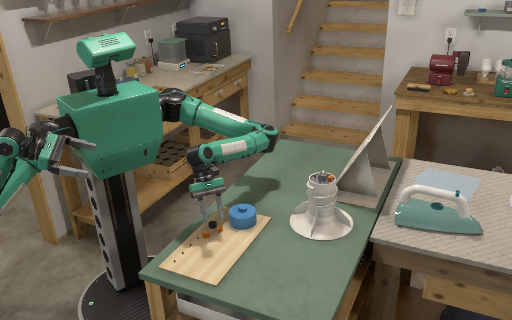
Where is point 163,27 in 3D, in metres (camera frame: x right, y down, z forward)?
(-0.740, -1.061, 3.621)

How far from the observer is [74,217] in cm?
295.3

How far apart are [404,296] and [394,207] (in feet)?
2.25

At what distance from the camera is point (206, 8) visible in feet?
12.55

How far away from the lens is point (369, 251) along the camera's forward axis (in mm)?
1715

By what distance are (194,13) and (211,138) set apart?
44.37 inches

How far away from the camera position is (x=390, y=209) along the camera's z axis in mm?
1661

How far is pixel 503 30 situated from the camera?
2.94 m

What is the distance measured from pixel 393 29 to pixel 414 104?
77.8 cm

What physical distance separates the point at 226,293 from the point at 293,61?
124.81 inches

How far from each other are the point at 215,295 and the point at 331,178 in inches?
21.01

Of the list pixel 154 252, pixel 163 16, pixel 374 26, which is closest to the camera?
pixel 154 252

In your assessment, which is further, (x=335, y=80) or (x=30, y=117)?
(x=335, y=80)

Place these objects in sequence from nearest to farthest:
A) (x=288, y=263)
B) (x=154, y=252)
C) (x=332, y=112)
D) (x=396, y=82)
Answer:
1. (x=288, y=263)
2. (x=154, y=252)
3. (x=396, y=82)
4. (x=332, y=112)

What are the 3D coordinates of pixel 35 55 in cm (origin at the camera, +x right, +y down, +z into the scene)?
(-127.7, -60.5, 262.0)

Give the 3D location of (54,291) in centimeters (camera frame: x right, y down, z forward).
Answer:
(-114.9, 75.0, 258.0)

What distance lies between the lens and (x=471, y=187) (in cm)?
178.1

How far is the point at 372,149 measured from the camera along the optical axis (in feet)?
6.35

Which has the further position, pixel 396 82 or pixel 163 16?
pixel 163 16

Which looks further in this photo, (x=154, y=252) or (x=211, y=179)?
(x=154, y=252)

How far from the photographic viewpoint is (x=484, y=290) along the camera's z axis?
1.44 meters

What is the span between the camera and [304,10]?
13.789 feet

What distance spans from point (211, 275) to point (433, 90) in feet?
6.56
